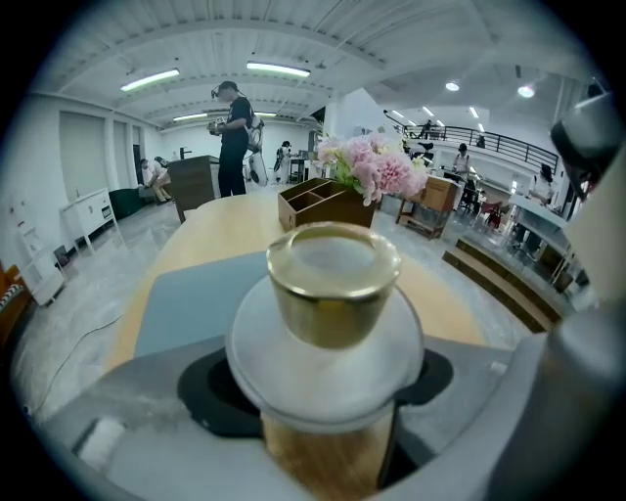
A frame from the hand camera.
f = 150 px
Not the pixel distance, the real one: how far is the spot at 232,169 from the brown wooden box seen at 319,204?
66.2 in.
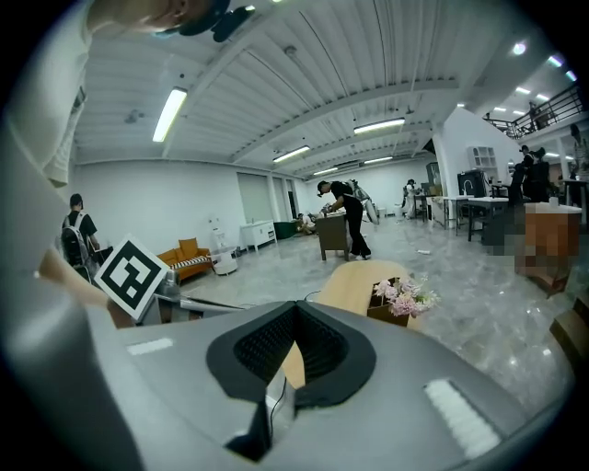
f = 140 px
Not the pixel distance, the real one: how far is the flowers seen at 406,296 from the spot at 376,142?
203.6 in.
